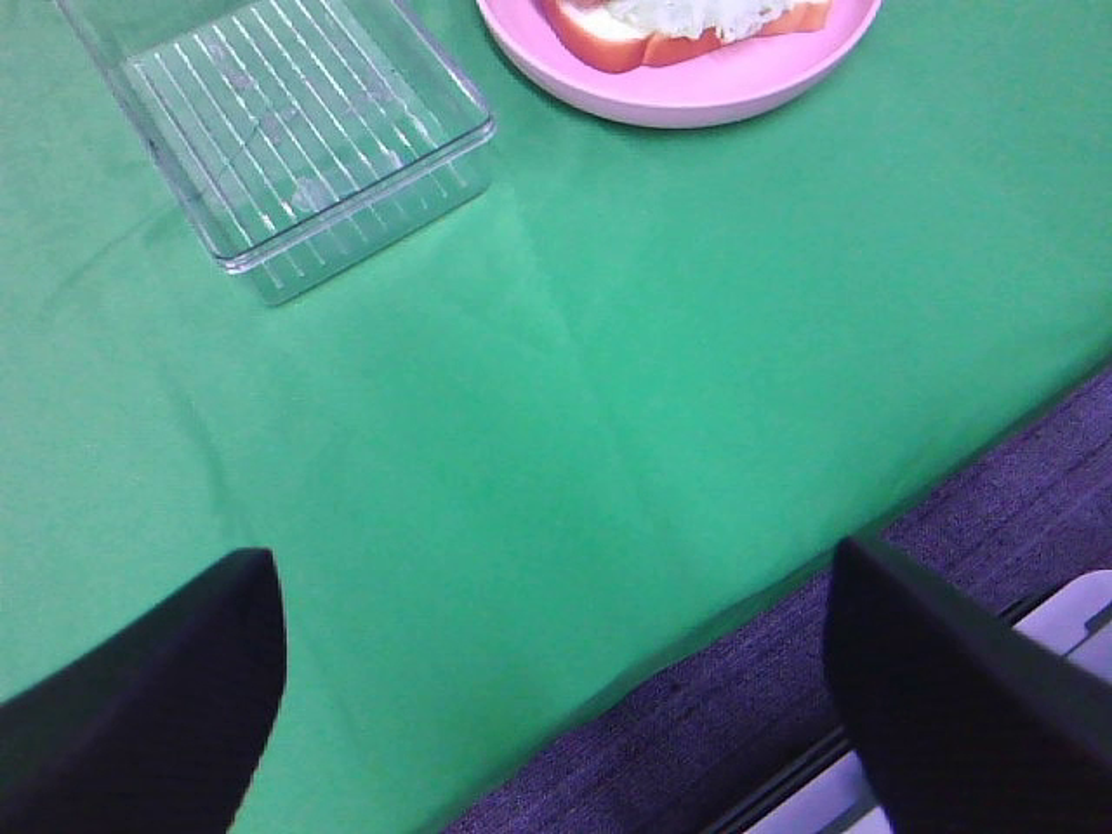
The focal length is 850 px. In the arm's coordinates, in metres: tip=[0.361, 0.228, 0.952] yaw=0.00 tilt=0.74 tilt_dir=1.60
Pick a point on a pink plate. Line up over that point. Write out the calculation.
Pink plate: pixel (751, 77)
Spot straight below the gripper: (552, 675)
Error right in the image ≈ 0.098 m
Error up in the image ≈ 0.285 m
Image right, in the arm's axes = (cos(yaw), sin(yaw)) = (cos(0.00), sin(0.00)) = (1.000, 0.000)
Image up, in the arm's axes = (-sin(yaw), cos(yaw)) = (0.000, 1.000)
Move = error right × image right + error up × image up = 0.098 × (1.000, 0.000) + 0.285 × (0.000, 1.000) = (0.098, 0.285) m
Goal = tip + move = (0.361, 0.228) + (0.098, 0.285) = (0.459, 0.513) m
Distance to move = √(0.098² + 0.285²) = 0.301 m
Already lined up (within 0.02 m)? 0.301 ≥ 0.02, so no
